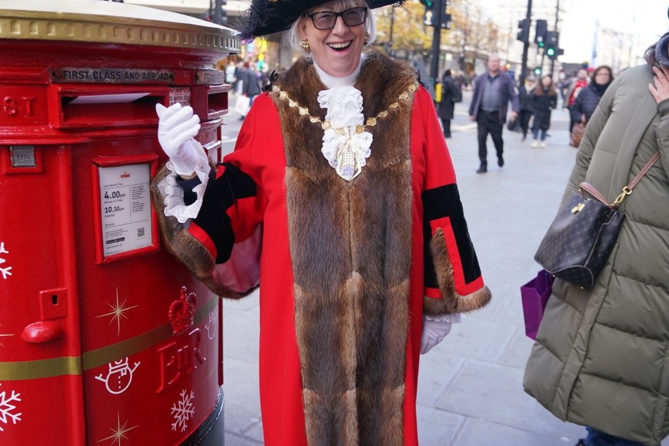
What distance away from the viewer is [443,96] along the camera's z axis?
16.1 meters

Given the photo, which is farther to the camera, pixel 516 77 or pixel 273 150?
pixel 516 77

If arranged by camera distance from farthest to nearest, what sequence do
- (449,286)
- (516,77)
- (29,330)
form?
1. (516,77)
2. (449,286)
3. (29,330)

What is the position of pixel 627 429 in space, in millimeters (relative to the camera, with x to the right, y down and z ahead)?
(1072, 756, 2512)

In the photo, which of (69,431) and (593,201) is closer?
(69,431)

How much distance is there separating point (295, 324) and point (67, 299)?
596 millimetres

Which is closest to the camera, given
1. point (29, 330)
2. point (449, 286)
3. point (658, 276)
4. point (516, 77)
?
point (29, 330)

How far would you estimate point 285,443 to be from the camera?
6.23 ft

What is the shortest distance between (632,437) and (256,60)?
3526 cm

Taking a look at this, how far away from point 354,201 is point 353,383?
50 cm

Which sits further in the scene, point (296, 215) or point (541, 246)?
point (541, 246)

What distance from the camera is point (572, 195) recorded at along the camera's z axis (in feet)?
8.74

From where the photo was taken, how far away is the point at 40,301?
5.24 ft

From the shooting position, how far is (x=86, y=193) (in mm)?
1598

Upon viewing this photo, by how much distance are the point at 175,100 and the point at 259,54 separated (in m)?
30.2

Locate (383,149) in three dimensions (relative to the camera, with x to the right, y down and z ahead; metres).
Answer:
(0.14, -0.21, 1.88)

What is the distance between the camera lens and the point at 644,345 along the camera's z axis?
2.47 meters

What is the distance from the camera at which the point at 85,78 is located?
1.53 meters

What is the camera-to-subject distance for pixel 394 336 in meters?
1.90

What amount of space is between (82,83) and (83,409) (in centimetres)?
80

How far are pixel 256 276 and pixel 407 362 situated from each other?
56 centimetres

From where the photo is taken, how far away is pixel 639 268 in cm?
244

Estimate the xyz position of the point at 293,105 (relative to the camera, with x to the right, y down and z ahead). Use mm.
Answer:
(-115, -329, 1879)
